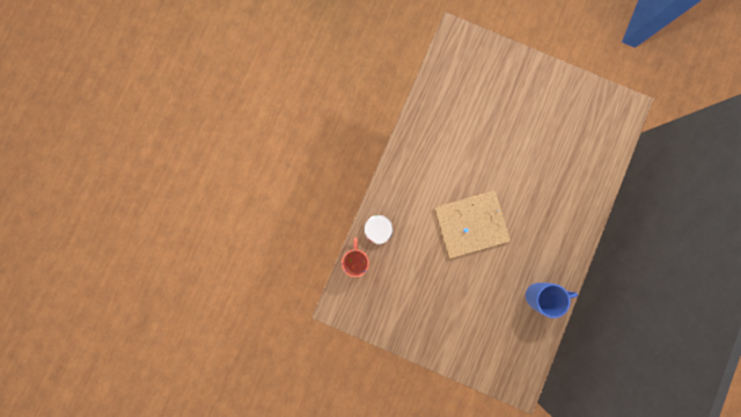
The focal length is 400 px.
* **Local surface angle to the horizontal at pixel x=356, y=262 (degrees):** 0°
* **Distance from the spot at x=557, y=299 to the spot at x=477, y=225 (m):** 0.31 meters
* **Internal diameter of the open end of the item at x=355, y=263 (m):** 0.07 meters
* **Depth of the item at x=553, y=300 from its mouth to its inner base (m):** 0.10 meters
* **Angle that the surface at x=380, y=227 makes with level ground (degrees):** 0°
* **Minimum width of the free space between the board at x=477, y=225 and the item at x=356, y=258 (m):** 0.24 meters
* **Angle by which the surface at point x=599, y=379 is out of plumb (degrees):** 0°
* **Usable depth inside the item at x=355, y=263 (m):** 0.07 meters
